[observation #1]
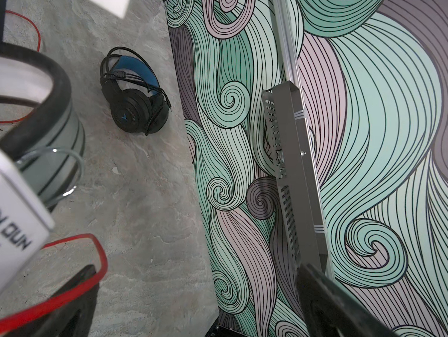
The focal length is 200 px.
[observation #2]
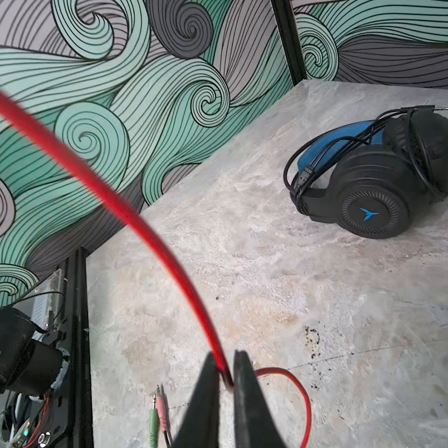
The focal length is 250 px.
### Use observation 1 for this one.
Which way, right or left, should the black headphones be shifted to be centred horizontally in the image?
right

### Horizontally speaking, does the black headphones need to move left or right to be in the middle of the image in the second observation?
left

